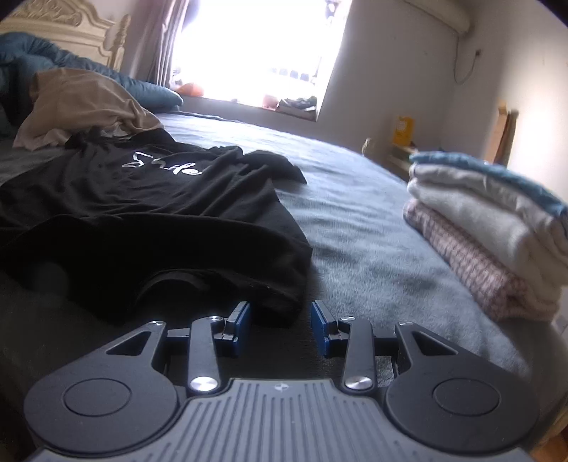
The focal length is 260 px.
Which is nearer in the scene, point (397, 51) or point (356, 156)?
point (356, 156)

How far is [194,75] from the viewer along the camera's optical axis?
2179 millimetres

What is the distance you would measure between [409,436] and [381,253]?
27.1 cm

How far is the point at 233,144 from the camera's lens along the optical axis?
743mm

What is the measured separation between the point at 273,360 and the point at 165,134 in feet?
1.82

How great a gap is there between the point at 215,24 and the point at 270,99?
1.06m

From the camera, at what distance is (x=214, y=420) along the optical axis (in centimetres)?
4.2

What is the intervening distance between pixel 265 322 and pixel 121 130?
73.0 centimetres

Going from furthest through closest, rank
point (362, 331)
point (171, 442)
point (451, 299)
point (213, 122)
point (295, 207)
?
point (213, 122), point (295, 207), point (451, 299), point (362, 331), point (171, 442)

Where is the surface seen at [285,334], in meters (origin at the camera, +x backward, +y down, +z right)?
(-0.159, 0.056, 0.002)

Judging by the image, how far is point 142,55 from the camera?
5.447 feet

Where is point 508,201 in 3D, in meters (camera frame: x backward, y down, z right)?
(-0.218, -0.050, 0.258)

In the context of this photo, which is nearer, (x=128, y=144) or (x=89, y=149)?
(x=89, y=149)

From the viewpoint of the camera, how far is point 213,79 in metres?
2.24

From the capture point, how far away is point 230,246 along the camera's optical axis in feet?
0.64

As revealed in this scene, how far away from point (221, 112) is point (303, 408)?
2540mm

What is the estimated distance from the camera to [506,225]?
8.59 inches

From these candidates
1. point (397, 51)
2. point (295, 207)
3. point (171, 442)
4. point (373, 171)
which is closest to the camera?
point (171, 442)

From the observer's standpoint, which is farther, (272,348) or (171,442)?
(272,348)

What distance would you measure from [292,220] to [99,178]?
0.863 feet

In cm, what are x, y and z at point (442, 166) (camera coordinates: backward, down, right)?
(-33.5, -11.9, 24.1)

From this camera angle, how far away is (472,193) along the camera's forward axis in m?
0.28

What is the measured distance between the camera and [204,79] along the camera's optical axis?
2.23 meters
